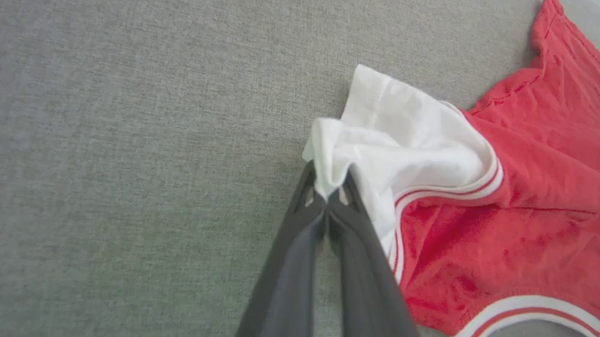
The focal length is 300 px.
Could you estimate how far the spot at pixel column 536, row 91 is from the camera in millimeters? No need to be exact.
237
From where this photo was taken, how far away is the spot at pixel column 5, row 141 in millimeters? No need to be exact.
119
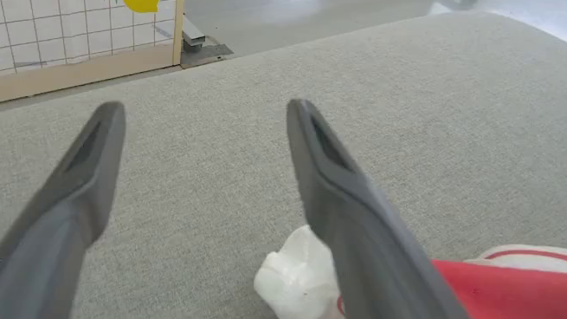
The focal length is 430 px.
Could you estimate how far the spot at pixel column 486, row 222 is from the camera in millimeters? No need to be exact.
325
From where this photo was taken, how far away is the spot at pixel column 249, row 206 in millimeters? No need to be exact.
283
